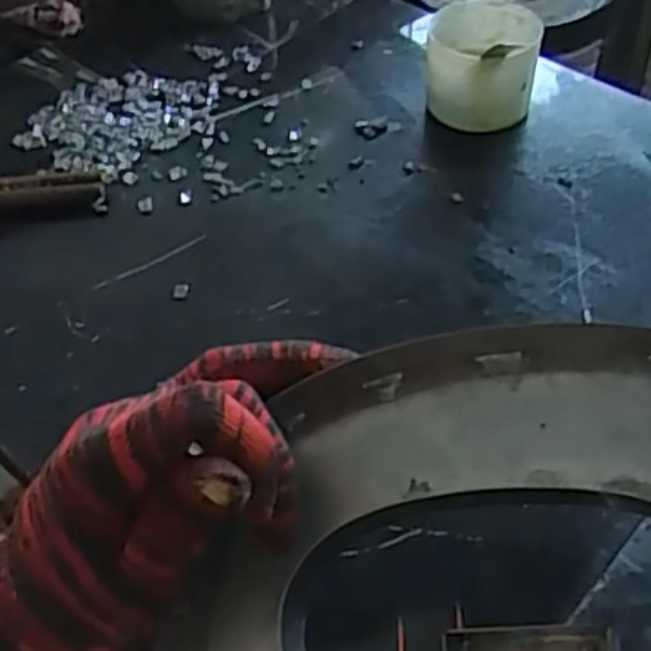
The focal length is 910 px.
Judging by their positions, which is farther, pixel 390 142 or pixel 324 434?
pixel 390 142

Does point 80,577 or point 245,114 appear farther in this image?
point 245,114

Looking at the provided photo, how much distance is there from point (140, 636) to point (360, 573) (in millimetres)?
101

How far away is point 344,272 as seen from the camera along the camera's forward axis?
475mm

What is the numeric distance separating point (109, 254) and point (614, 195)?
0.917 feet

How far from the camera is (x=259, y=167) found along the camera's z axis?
535 millimetres

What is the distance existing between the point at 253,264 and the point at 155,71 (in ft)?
0.653

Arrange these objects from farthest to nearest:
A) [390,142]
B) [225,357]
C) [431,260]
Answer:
[390,142]
[431,260]
[225,357]

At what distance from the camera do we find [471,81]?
522 millimetres

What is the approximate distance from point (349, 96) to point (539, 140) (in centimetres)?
12.3

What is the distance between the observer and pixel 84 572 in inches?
11.81

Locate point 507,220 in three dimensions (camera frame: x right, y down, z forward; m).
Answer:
(0.099, -0.057, 0.496)

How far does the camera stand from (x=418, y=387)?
36.4 cm

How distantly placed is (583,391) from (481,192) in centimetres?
19.9

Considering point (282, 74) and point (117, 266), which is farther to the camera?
point (282, 74)

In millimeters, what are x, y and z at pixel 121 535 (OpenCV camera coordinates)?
(-66, 68, 299)

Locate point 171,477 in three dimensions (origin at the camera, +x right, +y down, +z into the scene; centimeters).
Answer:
(-4.9, 4.9, 29.3)

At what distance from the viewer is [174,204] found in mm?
517

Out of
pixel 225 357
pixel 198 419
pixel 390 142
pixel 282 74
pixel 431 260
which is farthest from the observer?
pixel 282 74

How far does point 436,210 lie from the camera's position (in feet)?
1.654

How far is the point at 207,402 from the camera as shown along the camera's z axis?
0.293m

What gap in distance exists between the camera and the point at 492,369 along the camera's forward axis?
35.4 cm

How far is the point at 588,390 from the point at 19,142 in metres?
0.384
